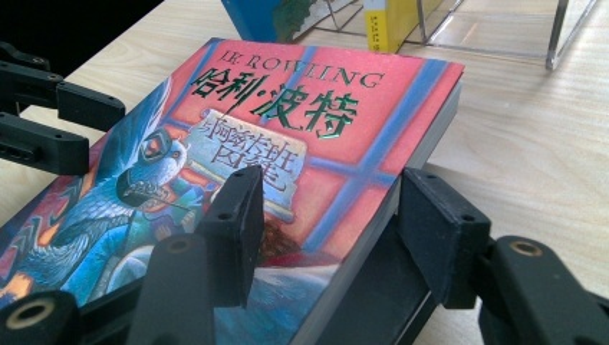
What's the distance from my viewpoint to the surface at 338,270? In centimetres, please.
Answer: 8.6 centimetres
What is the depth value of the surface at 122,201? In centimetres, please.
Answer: 13.2 centimetres
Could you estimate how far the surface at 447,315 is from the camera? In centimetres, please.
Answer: 12.4 centimetres
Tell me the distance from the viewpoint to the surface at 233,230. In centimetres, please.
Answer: 6.8 centimetres
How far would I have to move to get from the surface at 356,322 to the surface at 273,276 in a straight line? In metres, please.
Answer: 0.061 metres
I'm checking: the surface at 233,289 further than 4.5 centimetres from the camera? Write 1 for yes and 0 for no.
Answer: 1
